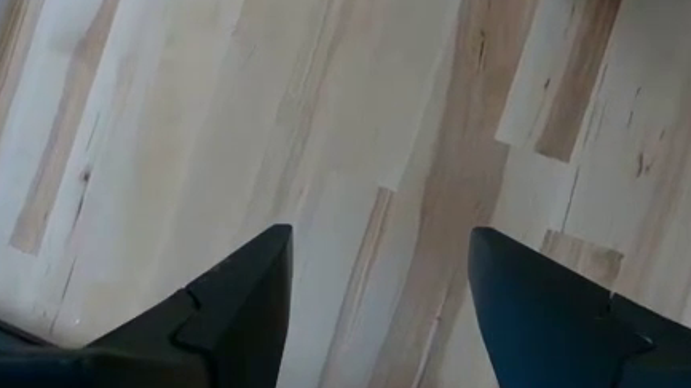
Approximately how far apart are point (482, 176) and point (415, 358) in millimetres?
116

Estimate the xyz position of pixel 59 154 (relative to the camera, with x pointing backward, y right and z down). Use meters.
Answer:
(-0.359, -0.200, -0.028)

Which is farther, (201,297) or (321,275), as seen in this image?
(321,275)

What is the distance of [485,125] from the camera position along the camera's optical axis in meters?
0.31

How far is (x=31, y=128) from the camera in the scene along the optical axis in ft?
1.19

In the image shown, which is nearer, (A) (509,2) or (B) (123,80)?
(A) (509,2)

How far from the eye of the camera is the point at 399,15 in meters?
0.32

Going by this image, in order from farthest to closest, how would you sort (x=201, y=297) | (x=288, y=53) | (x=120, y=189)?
(x=120, y=189) > (x=288, y=53) > (x=201, y=297)

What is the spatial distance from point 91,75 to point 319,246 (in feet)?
0.66

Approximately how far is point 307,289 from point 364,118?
11.3 cm

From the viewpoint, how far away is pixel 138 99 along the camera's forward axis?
348 mm

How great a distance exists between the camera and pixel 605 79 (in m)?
0.29

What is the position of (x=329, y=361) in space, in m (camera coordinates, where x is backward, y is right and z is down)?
(-0.326, -0.010, 0.103)

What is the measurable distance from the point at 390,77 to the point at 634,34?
14.3 centimetres

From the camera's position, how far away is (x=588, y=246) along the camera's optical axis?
0.981 ft

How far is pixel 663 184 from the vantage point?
291mm

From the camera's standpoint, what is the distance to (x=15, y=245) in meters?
0.37

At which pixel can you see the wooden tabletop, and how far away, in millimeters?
[310, 110], 326 millimeters
